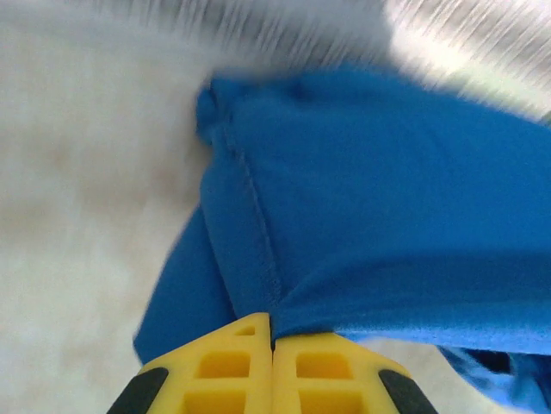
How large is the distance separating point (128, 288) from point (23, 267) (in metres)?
0.09

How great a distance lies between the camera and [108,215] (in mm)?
345

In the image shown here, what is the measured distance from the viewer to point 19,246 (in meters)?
0.30

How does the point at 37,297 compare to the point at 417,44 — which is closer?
the point at 37,297

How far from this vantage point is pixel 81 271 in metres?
0.31

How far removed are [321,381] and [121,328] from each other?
0.29 metres

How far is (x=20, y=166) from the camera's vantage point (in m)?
0.33

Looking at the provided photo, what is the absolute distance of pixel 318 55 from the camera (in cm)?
56.4

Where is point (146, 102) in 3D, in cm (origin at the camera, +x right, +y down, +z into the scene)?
(-15.9, -13.9, 43.5)

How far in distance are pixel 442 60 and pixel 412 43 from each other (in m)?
0.08

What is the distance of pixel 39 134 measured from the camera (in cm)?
35.7

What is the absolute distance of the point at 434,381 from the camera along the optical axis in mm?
408

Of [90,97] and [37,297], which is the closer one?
[37,297]

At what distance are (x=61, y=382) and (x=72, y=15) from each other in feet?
1.50

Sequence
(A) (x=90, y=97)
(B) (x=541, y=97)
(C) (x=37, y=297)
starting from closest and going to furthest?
(C) (x=37, y=297)
(A) (x=90, y=97)
(B) (x=541, y=97)

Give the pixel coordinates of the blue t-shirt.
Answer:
(387, 216)

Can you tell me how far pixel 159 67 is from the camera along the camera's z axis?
0.47 m

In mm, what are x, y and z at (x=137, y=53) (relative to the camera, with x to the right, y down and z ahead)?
(-185, -219, 470)
